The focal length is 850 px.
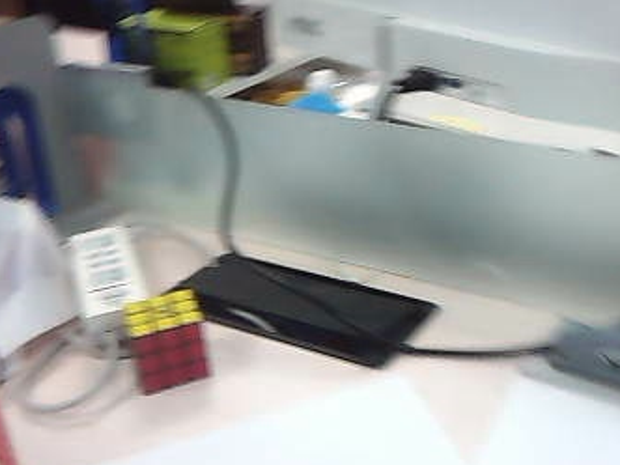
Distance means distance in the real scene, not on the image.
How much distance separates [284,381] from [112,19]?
0.602m

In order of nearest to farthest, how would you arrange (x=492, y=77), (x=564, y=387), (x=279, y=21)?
(x=564, y=387)
(x=492, y=77)
(x=279, y=21)

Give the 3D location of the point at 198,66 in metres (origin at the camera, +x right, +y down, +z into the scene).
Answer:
(-0.152, -0.230, 1.200)

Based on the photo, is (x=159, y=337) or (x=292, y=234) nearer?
(x=159, y=337)

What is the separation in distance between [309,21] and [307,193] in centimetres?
28.2

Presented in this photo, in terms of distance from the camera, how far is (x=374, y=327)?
2.510 ft

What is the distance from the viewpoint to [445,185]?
78.4 centimetres

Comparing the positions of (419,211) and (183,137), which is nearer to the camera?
(419,211)

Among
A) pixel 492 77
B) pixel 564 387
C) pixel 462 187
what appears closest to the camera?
pixel 564 387

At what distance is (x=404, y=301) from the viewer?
2.637 feet

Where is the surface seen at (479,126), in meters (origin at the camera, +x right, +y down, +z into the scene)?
(0.169, -0.107, 0.835)

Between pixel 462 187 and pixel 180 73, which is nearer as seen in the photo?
pixel 462 187

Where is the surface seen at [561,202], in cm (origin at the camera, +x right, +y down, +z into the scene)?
(21.7, -2.6, 71.8)

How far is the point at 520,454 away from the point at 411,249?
28.0 cm

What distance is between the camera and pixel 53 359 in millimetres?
793

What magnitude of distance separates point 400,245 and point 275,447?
27.3 centimetres

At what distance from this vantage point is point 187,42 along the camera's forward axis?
117.4 centimetres

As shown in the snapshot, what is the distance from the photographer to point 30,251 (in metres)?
0.832

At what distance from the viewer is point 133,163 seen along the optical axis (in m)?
1.017

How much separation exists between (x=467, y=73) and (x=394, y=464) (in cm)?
44.0

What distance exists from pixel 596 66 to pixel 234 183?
0.402 metres

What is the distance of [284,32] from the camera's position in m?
1.114

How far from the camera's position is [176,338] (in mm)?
715
